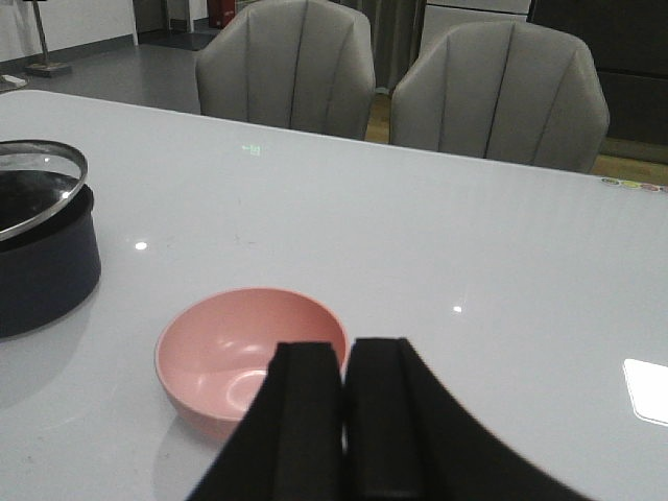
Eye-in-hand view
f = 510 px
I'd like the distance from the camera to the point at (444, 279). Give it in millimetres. 552 millimetres
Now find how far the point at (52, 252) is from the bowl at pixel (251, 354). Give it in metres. 0.179 metres
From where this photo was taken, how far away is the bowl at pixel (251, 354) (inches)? 16.1 inches
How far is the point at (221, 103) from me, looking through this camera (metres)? 1.366 metres
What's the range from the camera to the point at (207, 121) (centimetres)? 95.1 centimetres
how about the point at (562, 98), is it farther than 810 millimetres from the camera Yep
